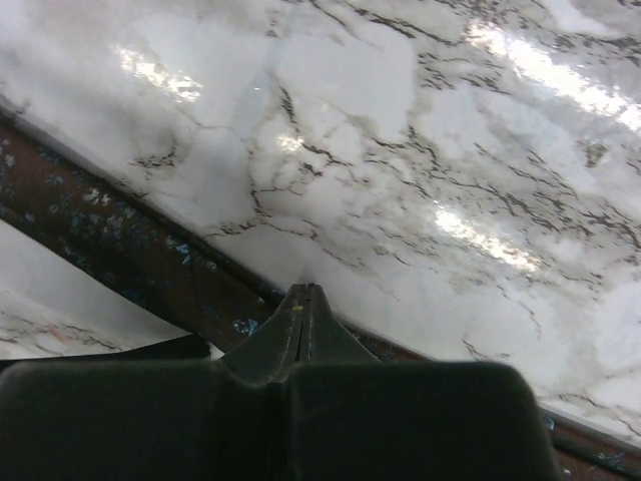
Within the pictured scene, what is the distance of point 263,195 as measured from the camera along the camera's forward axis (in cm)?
13.6

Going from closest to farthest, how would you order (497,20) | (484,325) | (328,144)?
(497,20)
(328,144)
(484,325)

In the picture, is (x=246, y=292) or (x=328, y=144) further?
(x=246, y=292)

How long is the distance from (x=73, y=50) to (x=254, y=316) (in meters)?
0.107

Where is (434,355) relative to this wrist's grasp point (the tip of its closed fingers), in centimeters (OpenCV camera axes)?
(5.1, 2.6, 0.9)

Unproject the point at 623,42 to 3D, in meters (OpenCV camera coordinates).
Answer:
(0.077, -0.051, 0.100)

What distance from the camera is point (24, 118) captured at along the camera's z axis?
0.135 m

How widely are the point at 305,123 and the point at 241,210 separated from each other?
0.128 ft

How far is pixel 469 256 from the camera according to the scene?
135 mm

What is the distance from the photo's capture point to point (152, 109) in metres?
0.127

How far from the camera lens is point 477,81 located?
109 millimetres

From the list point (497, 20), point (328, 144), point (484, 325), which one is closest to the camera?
point (497, 20)

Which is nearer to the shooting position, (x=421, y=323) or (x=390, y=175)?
(x=390, y=175)

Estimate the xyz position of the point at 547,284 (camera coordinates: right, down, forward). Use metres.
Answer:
(0.078, 0.014, 0.135)

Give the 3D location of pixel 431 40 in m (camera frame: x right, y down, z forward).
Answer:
(0.029, -0.055, 0.106)

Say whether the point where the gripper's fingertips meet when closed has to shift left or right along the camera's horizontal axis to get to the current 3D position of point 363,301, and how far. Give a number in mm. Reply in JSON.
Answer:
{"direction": "right", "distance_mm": 21}

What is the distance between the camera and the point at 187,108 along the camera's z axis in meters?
0.125

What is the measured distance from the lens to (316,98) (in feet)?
0.386

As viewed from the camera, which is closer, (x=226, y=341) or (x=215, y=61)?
(x=215, y=61)

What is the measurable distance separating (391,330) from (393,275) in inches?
1.01

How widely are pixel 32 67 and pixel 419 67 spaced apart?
0.123 m

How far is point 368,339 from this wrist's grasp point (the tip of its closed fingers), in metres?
0.032

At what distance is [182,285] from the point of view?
15.1cm

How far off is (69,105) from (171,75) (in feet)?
0.131

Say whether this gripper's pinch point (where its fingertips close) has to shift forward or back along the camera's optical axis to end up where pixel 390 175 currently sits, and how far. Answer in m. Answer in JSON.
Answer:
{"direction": "back", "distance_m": 0.023}

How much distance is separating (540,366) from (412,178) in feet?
0.306

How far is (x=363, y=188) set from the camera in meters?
0.129
